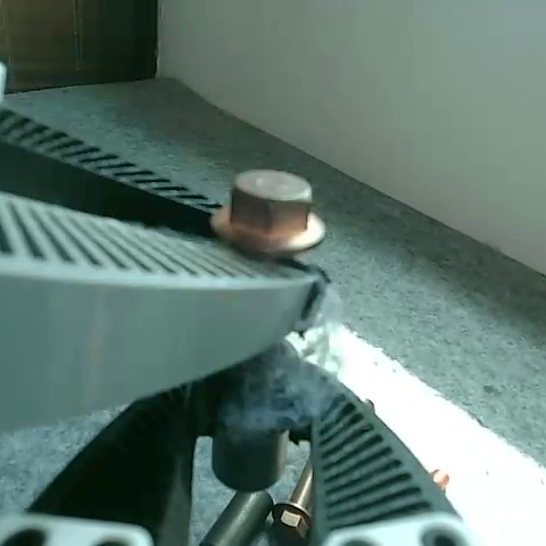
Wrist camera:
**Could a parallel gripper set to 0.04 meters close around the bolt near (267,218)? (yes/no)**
Yes

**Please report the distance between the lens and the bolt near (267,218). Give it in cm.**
About 9.1 centimeters.

